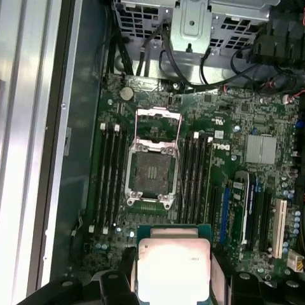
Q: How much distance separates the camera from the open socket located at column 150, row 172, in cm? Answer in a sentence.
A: The open socket located at column 150, row 172 appears at a camera distance of 37.5 centimetres.
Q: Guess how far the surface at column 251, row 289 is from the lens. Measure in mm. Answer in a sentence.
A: From the lens, the surface at column 251, row 289 is about 96 millimetres away.
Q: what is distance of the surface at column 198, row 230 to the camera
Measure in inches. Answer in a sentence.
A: From the viewpoint of this photo, the surface at column 198, row 230 is 6.1 inches away.
